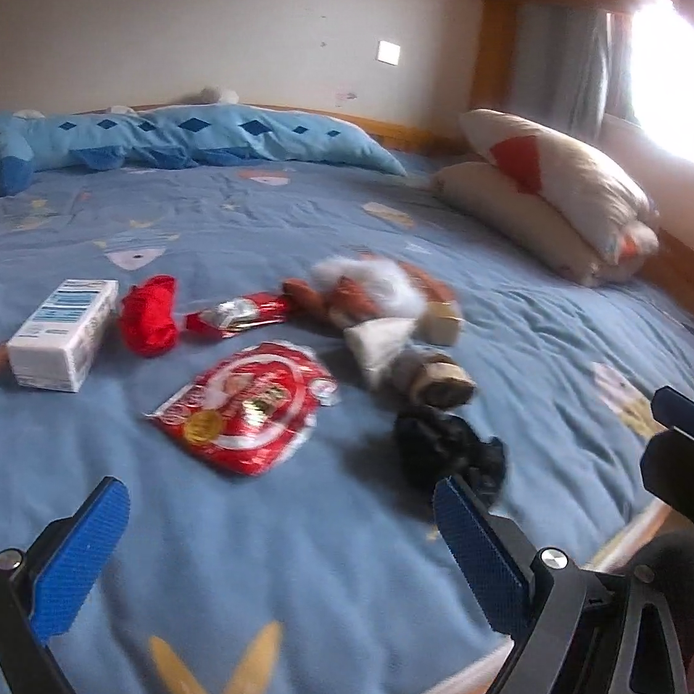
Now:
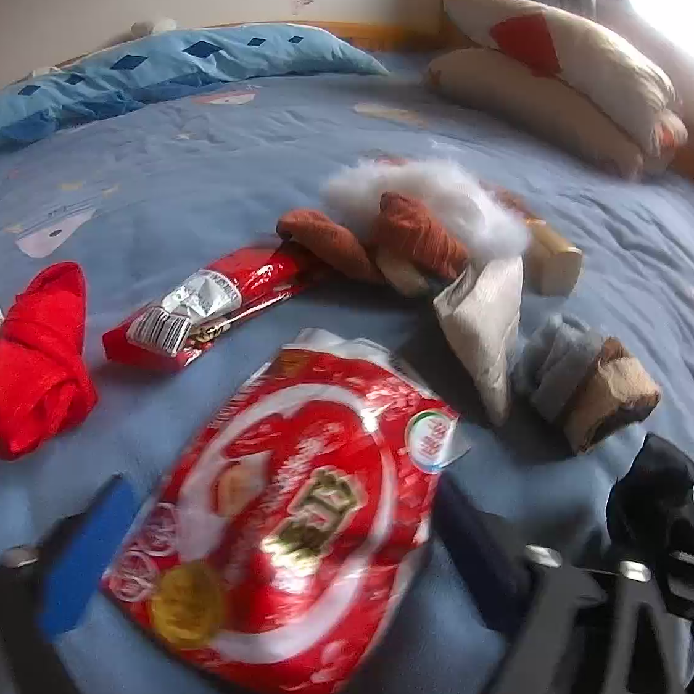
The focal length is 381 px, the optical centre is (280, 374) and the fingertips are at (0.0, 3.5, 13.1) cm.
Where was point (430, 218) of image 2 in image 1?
[360, 290]
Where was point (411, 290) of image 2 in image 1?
[342, 326]
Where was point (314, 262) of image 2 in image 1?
[298, 306]
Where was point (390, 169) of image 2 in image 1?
[352, 263]
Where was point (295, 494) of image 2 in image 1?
[260, 388]
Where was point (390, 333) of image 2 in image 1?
[326, 345]
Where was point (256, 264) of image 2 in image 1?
[267, 300]
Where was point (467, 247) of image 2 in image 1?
[378, 309]
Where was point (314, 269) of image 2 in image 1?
[298, 310]
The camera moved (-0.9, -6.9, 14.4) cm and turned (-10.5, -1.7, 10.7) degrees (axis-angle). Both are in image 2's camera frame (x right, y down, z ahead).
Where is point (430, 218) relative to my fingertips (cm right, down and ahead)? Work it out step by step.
In image 1: (360, 290)
Lens distortion: too large to triangulate
Estimated depth ≈ 15.2 cm
Right of the camera ≈ 6.7 cm
Down from the camera ≈ -7.0 cm
From the fingertips = (right, down, depth) - fingertips = (6.7, -7.0, 15.2) - (0.0, 3.5, 13.1) = (6.7, -10.5, 2.1) cm
If I closed now, would that point be between the fingertips? no
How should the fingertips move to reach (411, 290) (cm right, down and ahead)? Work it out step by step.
In image 1: (342, 326)
Lens distortion: too large to triangulate
Estimated depth ≈ 15.2 cm
Right of the camera ≈ 5.6 cm
Down from the camera ≈ -3.6 cm
From the fingertips = (right, down, depth) - fingertips = (5.6, -3.6, 15.2) - (0.0, 3.5, 13.1) = (5.6, -7.1, 2.1) cm
If I closed now, would that point be between the fingertips? no
